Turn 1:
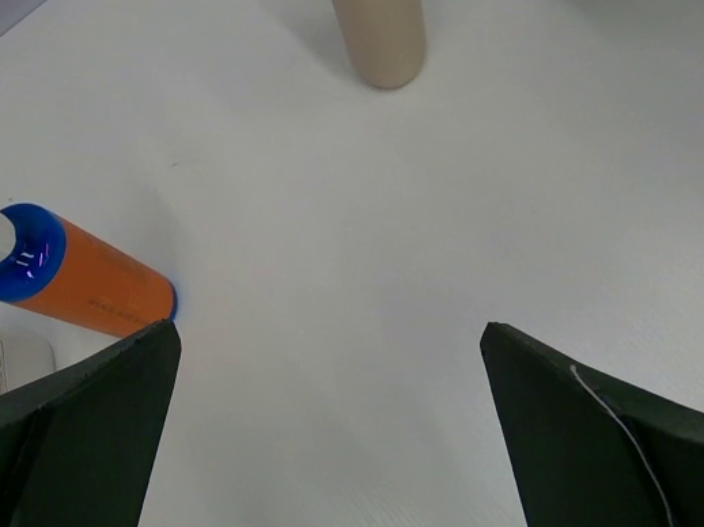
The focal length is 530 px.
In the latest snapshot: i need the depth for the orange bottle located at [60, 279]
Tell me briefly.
Roughly 28.3 cm from the viewpoint.
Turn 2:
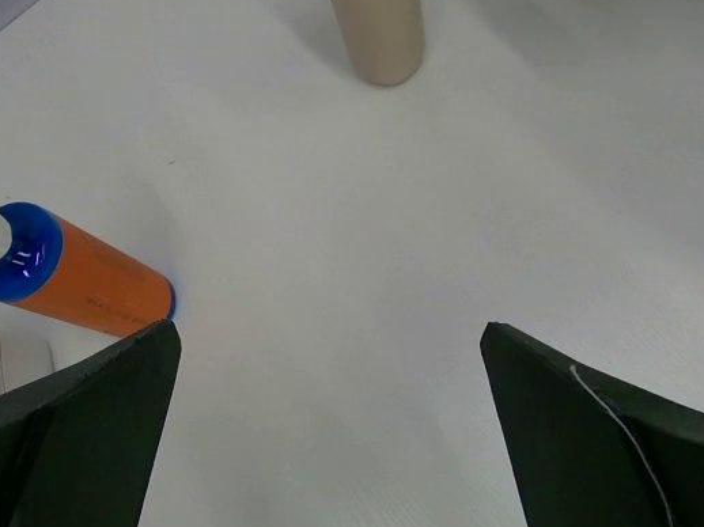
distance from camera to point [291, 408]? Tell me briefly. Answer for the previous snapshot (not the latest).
About 35.6 cm.
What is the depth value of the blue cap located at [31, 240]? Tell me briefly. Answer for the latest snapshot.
The camera is 27.4 cm from the blue cap located at [31, 240].
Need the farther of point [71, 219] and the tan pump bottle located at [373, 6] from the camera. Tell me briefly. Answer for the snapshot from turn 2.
point [71, 219]
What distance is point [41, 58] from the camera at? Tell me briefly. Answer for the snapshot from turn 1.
51.5 cm or so.
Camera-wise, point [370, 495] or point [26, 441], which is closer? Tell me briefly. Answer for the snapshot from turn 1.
Point [26, 441] is nearer.
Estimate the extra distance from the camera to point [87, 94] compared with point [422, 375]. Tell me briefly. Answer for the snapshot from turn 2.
Depth difference is 13.9 cm.
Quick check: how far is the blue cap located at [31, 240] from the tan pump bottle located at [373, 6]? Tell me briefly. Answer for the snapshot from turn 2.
I get 24.8 cm.
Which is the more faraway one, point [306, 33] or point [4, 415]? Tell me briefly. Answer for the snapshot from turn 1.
Point [306, 33] is deeper.
